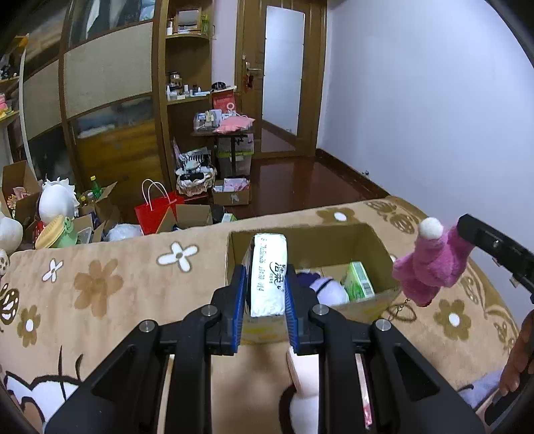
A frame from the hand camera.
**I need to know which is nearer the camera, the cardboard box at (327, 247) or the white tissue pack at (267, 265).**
Should be the white tissue pack.

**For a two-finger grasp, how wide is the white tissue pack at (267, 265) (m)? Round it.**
I'd say 0.02 m.

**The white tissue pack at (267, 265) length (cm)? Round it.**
Looks like 4 cm.

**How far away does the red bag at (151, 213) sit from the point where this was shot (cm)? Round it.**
Somewhere near 79 cm.

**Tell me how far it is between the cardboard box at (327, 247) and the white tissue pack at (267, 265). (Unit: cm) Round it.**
28 cm

